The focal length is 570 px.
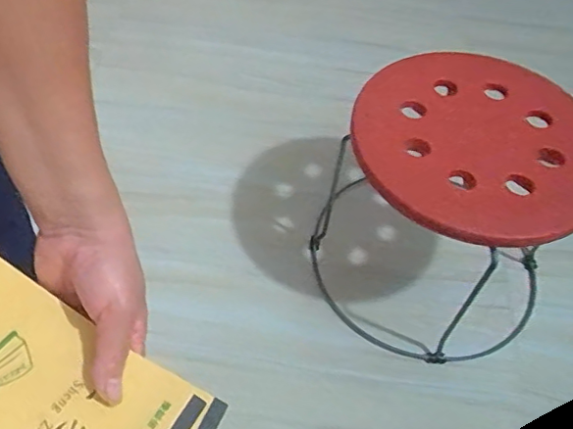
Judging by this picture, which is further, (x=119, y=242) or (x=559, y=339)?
(x=559, y=339)

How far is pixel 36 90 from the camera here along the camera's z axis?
289 mm

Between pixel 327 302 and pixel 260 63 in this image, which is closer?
pixel 327 302

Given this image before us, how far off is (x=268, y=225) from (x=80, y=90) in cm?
69.0

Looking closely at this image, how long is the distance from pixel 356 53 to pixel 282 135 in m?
0.257

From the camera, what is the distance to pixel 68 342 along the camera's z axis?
13.86 inches

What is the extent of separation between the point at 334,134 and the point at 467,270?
357 mm

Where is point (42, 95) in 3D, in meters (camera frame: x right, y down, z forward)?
(-0.129, -0.063, 0.292)

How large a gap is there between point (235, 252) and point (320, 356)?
21.9 cm

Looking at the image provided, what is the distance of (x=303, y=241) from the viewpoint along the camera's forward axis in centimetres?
94.0

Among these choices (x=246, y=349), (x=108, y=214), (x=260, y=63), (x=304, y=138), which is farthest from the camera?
(x=260, y=63)

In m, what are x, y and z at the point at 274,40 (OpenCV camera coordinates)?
(-0.030, -0.417, 1.356)

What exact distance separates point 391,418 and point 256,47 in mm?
918

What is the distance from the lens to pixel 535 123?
2.452ft

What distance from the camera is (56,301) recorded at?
1.174 feet

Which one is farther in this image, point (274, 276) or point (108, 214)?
point (274, 276)

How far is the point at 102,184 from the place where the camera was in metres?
0.330

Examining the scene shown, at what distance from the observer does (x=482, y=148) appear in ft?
2.388

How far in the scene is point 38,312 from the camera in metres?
0.355

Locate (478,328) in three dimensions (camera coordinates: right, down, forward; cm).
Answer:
(28.6, 17.1, 86.5)

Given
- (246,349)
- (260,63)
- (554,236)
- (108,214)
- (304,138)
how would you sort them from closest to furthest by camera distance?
1. (108,214)
2. (554,236)
3. (246,349)
4. (304,138)
5. (260,63)

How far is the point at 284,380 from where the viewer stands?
2.630 ft

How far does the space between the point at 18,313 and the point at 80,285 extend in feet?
0.173
